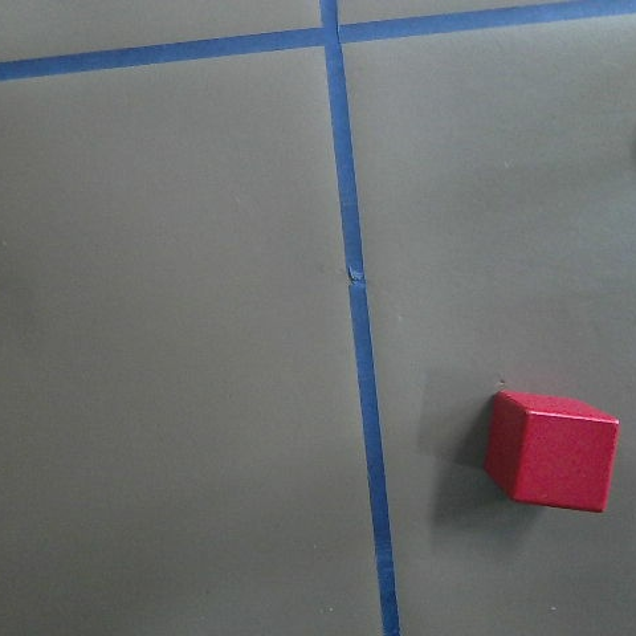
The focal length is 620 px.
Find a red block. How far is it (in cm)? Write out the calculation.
Position in the image: (551, 444)
Edges: (489, 442), (613, 459)
Size in pixels = sqrt((613 - 489)^2 + (459 - 442)^2) = 125 px
True size ≈ 6.3 cm
Distance = focal length * true size / size in pixels = 620 * 6.3 / 125 = 31.2 cm
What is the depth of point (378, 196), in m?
0.34
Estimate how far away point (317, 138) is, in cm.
34.2
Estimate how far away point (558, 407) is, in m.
0.32
